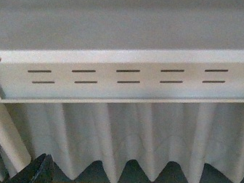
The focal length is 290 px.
The picture puts the spot at pixel x=115, y=148 at a depth of 711 millimetres.
Measured from the camera, the spot at pixel x=150, y=136 is 682 millimetres away.
The camera sees the spot at pixel x=48, y=118 at a depth of 728 millimetres.
The distance from the camera to the spot at pixel x=112, y=149 comes out to 702 millimetres.
